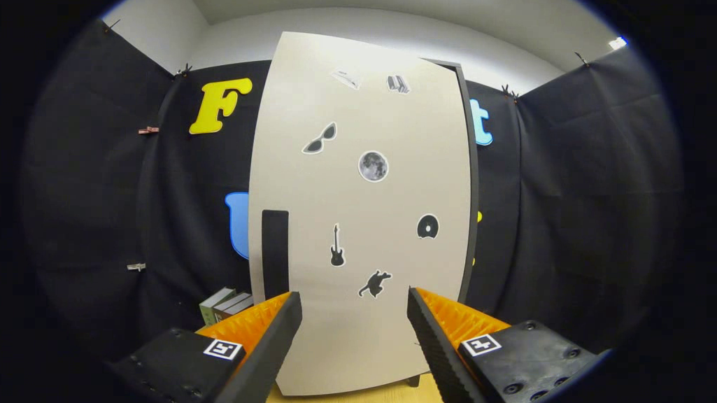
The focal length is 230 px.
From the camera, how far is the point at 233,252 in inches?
32.27

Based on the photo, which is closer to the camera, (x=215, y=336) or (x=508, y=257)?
(x=215, y=336)

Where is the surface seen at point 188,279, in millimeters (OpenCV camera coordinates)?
(-760, 407, 765)

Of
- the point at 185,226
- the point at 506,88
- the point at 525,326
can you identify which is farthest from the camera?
the point at 506,88

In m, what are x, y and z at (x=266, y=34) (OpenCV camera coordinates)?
(-0.547, -1.138, 0.924)

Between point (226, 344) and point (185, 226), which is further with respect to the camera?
point (185, 226)

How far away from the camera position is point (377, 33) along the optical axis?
3.403 feet

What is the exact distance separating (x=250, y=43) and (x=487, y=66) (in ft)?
4.980

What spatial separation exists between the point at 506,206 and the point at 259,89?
1.392m

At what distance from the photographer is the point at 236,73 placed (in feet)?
2.835

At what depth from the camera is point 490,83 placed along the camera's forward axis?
109.3 cm

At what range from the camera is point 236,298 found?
0.519 metres

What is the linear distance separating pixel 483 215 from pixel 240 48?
1706 mm

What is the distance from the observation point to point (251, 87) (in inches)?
33.99

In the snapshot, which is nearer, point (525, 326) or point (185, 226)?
point (525, 326)

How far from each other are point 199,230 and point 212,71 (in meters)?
0.963

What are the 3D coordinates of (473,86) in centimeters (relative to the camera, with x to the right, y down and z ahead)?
(67.3, -76.5, 105.8)

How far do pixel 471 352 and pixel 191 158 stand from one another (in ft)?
3.775

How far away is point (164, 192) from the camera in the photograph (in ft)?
2.556

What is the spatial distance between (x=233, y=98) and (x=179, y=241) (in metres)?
0.793

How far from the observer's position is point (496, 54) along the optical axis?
109.9cm

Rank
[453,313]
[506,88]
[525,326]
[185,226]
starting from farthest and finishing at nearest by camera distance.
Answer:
[506,88] > [185,226] > [453,313] > [525,326]

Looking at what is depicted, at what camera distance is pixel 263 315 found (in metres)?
0.115
